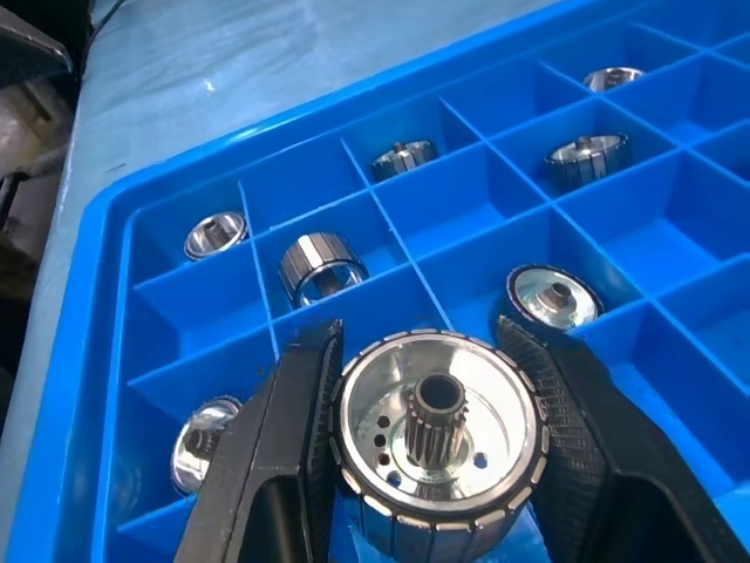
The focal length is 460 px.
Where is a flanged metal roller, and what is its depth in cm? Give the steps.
Pixel: (441, 439)
Endpoints: (332, 446), (547, 446)
Apparent span = 547 − 332 = 215 px
Actual span ≈ 3.4 cm
Depth = focal length × actual span / apparent span = 460 × 3.4 / 215 = 7.3 cm
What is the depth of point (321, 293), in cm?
18.5
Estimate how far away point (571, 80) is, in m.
0.21
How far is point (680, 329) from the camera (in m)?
0.13
